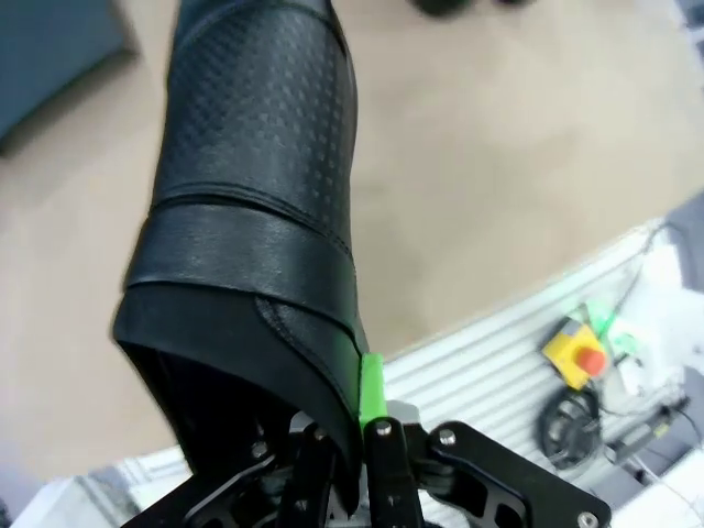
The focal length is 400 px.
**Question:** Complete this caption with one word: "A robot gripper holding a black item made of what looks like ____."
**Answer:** Leather

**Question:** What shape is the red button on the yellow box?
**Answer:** The red button is round.

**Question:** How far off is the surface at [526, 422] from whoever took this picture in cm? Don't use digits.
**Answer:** Fifty-nine centimetres.

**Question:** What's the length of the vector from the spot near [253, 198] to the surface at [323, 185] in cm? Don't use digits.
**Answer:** Two centimetres.

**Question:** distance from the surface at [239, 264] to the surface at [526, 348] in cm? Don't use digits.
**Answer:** Fifty-eight centimetres.

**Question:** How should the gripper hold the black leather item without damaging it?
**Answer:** Pinch its edge gently but firmly.

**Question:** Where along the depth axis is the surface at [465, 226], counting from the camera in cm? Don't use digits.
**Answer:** Forty centimetres.

